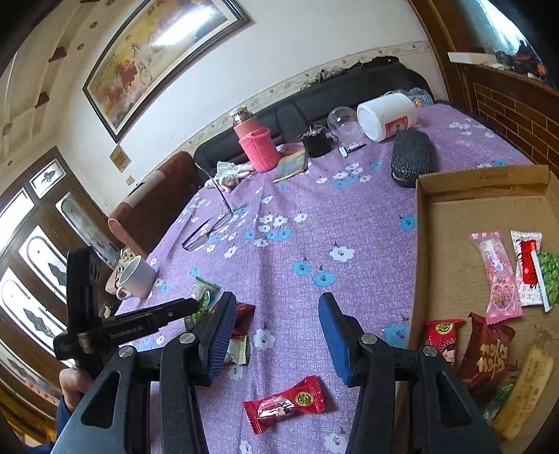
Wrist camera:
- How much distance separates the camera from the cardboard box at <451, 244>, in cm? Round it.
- 16 centimetres
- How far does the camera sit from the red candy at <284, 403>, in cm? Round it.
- 13 centimetres
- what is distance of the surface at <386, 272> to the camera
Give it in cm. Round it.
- 19 centimetres
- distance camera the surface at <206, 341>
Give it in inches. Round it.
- 3 inches
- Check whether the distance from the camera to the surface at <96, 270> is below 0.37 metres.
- Yep
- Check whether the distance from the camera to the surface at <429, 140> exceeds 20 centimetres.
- Yep
